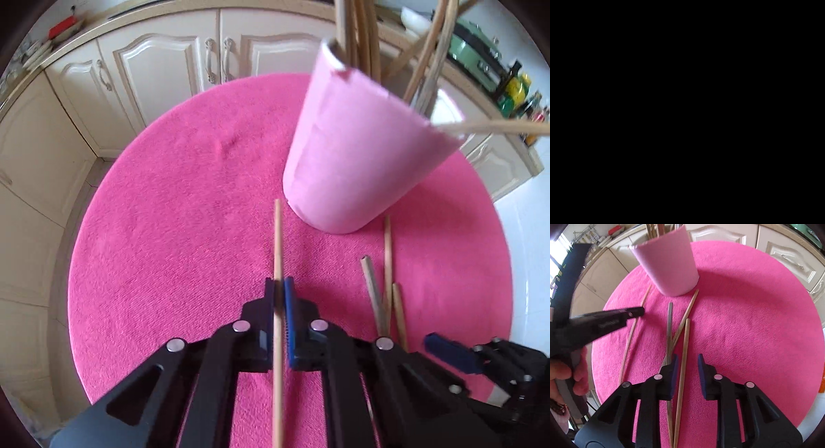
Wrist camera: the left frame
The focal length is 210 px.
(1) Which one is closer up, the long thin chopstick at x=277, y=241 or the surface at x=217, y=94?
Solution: long thin chopstick at x=277, y=241
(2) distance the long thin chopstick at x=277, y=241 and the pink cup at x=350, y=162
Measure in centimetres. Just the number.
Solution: 7.0
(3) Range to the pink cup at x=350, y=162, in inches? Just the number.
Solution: 3.3
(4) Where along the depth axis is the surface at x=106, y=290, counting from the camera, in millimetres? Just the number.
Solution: 111
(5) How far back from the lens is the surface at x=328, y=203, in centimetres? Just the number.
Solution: 11.9
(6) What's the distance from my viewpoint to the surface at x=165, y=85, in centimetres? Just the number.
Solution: 45.0
